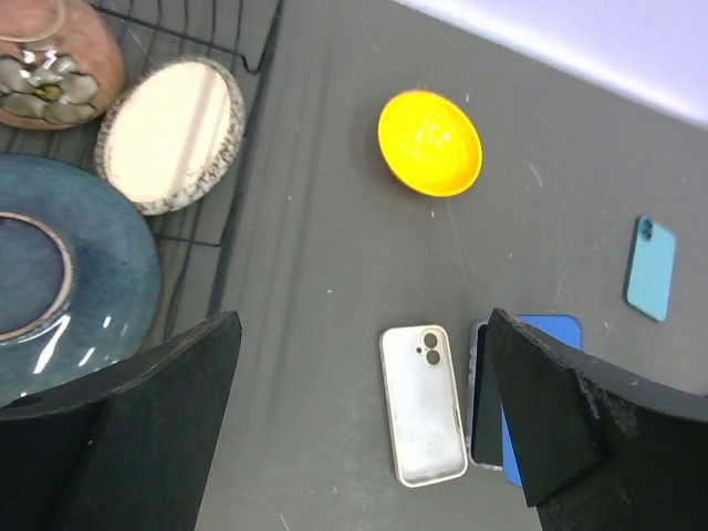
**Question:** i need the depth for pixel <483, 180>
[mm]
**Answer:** 550 mm

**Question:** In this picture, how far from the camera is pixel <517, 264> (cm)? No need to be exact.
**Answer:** 53 cm

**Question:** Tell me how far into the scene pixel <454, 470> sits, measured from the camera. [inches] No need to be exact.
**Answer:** 17 in

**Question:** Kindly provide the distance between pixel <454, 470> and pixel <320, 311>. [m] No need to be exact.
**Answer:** 0.21 m

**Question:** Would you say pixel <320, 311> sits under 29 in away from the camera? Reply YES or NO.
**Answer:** YES

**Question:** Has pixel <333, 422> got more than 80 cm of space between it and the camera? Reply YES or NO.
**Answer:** NO

